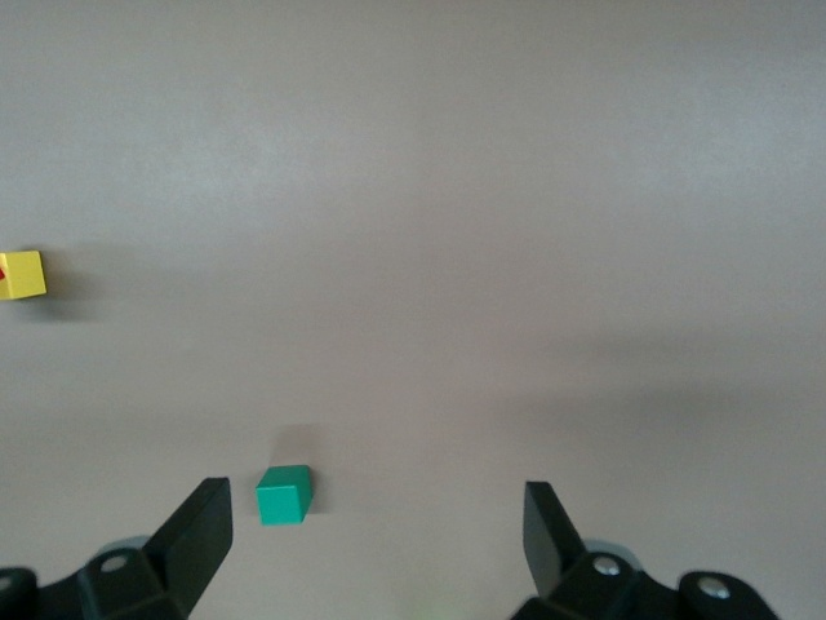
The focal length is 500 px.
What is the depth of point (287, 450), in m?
0.610
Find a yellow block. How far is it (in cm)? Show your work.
Location: (22, 275)
Endpoints: (23, 251), (23, 297)
Size in the image = 297 − 251 = 46 px
Actual size ≈ 5.2 cm
Depth = focal length × actual size ÷ size in the image = 500 × 5.2 ÷ 46 = 56.5 cm
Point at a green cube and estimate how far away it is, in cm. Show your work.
Location: (284, 495)
Endpoints: (284, 466), (284, 525)
Size in the image = 525 − 466 = 59 px
Actual size ≈ 6.5 cm
Depth = focal length × actual size ÷ size in the image = 500 × 6.5 ÷ 59 = 55.1 cm
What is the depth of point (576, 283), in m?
0.564
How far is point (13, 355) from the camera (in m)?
0.596
